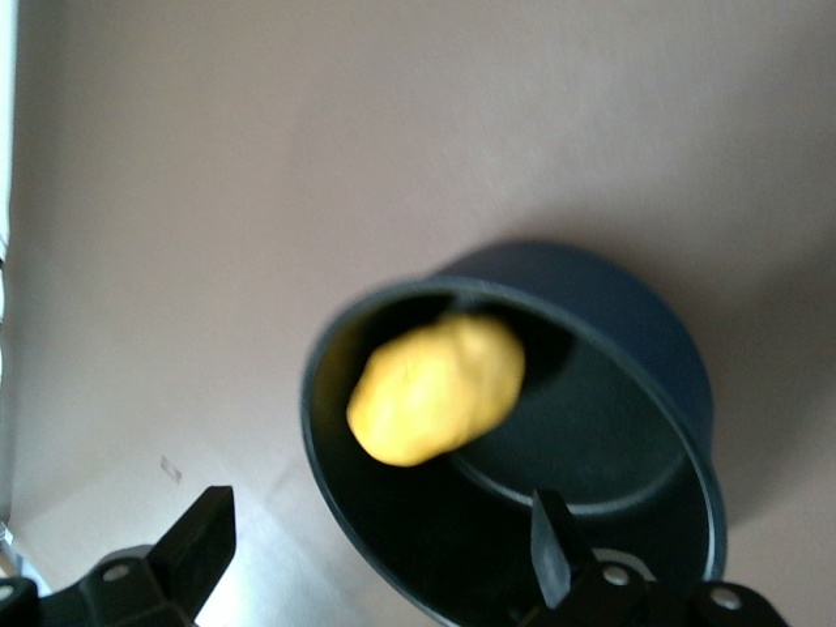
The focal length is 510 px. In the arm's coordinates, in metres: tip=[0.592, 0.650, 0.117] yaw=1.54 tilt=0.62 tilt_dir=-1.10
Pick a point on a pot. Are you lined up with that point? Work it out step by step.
Pot: pixel (627, 393)
Going straight down, the gripper lands at: (473, 407)
Gap right in the image ≈ 0.053 m
Gap up in the image ≈ -0.005 m (as if seen from straight overhead; perspective puts the point's pixel above the landing spot)
Image right, in the arm's axes = (cos(yaw), sin(yaw)) = (cos(1.54), sin(1.54)) = (0.031, 1.000)
Image up, in the arm's axes = (-sin(yaw), cos(yaw)) = (-1.000, 0.031)
Move = gap right × image right + gap up × image up = 0.053 × (0.031, 1.000) + (-0.005) × (-1.000, 0.031) = (0.007, 0.053) m
New position = tip + move = (0.592, 0.650) + (0.007, 0.053) = (0.599, 0.703) m
Length of the move = √(0.007² + 0.053²) = 0.053 m
Lined up (within 0.02 m)? 0.053 ≥ 0.02, so no
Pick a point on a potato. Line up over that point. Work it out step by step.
Potato: pixel (438, 387)
Going straight down, the gripper lands at: (473, 407)
Gap right in the image ≈ -0.012 m
Gap up in the image ≈ 0.010 m
Image right, in the arm's axes = (cos(yaw), sin(yaw)) = (cos(1.54), sin(1.54)) = (0.031, 1.000)
Image up, in the arm's axes = (-sin(yaw), cos(yaw)) = (-1.000, 0.031)
Move = gap right × image right + gap up × image up = -0.012 × (0.031, 1.000) + 0.010 × (-1.000, 0.031) = (-0.010, -0.012) m
New position = tip + move = (0.592, 0.650) + (-0.010, -0.012) = (0.582, 0.638) m
Length of the move = √((-0.010)² + (-0.012)²) = 0.016 m
Already lined up (within 0.02 m)? 0.016 < 0.02, so yes
